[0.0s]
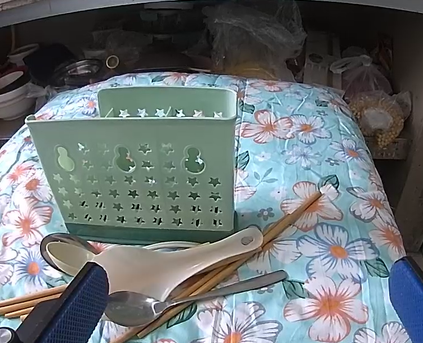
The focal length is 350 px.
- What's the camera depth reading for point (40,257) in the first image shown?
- ~323 mm.
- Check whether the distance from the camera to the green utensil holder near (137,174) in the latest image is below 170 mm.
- No.
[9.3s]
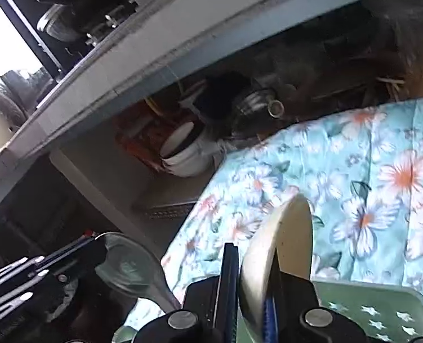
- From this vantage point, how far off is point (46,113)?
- ~717 mm.
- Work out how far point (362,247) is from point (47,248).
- ~1400 mm.
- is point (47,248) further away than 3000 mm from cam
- No.
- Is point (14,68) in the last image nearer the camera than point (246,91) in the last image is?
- No.
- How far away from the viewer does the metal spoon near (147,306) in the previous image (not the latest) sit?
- ~266 mm.
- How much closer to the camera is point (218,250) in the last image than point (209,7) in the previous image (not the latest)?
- 262 mm.
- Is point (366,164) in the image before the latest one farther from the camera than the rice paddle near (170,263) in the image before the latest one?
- Yes.
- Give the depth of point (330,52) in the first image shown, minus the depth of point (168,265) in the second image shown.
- 371 mm.
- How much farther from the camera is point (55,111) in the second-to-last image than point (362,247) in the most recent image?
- 296 mm.
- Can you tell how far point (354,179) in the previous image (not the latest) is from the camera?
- ~391 mm.
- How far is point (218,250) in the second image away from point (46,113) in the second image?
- ~536 mm.
